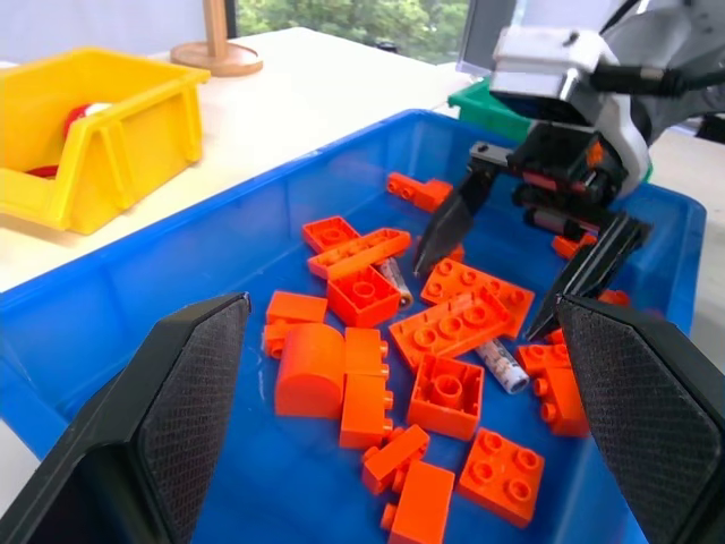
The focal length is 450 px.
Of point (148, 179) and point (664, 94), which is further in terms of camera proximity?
point (148, 179)

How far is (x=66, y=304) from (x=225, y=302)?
13.3 cm

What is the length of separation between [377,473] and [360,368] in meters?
0.051

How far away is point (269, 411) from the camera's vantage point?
0.204 metres

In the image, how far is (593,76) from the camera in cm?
17.1

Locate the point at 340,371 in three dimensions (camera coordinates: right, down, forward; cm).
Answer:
(-1.1, 4.1, 19.8)

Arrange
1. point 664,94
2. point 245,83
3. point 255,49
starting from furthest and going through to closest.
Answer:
point 255,49 → point 245,83 → point 664,94

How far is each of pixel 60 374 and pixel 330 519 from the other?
5.14 inches

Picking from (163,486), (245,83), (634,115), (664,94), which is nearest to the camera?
(163,486)

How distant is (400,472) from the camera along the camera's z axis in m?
0.177

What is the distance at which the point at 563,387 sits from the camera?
0.217 meters

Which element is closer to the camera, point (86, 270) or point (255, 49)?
point (86, 270)

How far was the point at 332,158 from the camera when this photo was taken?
0.980ft

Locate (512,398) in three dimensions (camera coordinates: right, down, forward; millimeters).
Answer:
(74, 60, 223)

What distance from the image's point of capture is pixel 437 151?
379 mm

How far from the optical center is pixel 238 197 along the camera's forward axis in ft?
0.791

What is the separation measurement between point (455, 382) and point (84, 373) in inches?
6.67

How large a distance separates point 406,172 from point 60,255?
266 mm

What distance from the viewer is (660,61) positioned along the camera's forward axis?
22.3 centimetres

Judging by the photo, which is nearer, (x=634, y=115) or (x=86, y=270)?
(x=86, y=270)

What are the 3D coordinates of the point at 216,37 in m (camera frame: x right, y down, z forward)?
(-0.195, -0.317, 0.580)

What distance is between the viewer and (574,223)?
237 millimetres

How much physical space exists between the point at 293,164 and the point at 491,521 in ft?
0.701
